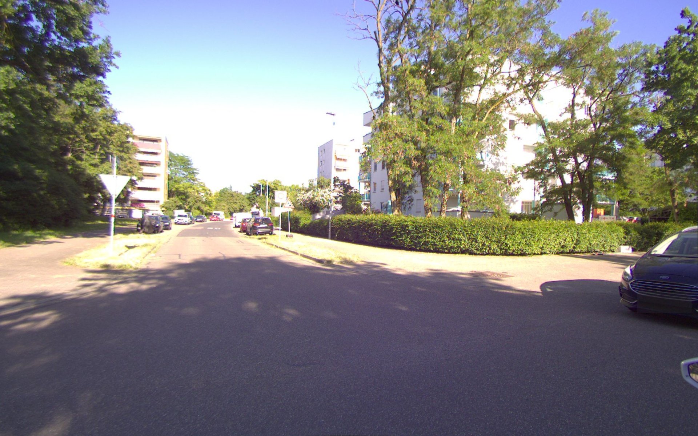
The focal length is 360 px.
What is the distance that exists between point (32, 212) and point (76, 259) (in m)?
16.1

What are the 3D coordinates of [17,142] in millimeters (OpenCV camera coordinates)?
(-22777, -5096, 24405)

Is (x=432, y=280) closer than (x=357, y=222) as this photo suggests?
Yes

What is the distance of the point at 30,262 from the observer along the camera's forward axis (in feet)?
32.7

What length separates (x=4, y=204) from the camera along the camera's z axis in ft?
68.2

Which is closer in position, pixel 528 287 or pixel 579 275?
pixel 528 287

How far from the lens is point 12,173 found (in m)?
22.7

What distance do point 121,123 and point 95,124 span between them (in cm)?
250

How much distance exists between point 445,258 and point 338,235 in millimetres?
12123

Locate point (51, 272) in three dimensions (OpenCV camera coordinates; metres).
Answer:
(-7.57, 1.26, 9.03)

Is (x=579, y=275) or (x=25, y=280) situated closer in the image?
(x=25, y=280)

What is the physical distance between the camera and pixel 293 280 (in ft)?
28.8

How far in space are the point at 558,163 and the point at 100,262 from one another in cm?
2529

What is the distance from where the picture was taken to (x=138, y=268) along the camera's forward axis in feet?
34.3

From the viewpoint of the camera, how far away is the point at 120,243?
15.4 metres

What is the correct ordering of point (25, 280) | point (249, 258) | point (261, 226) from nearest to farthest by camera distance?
point (25, 280) → point (249, 258) → point (261, 226)

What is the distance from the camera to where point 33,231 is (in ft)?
63.4

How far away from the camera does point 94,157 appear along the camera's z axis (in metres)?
37.3

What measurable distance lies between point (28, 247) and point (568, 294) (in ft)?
56.7

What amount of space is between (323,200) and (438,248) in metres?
36.7

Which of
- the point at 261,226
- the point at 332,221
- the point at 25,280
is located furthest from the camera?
the point at 261,226

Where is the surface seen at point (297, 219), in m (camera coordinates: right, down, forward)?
(-4.98, -0.08, 33.25)

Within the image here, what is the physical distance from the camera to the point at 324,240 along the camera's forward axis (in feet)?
70.0
